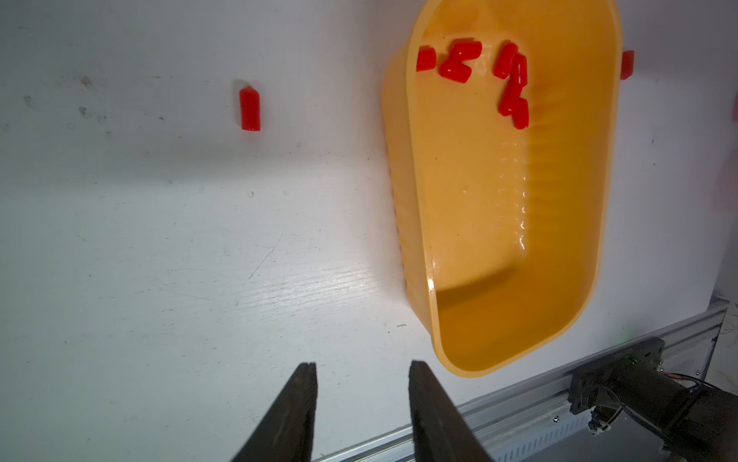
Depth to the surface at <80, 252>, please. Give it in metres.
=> 0.155
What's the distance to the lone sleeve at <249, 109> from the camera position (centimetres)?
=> 16.1
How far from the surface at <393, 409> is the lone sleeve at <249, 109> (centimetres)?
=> 28.4
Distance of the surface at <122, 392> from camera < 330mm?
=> yep
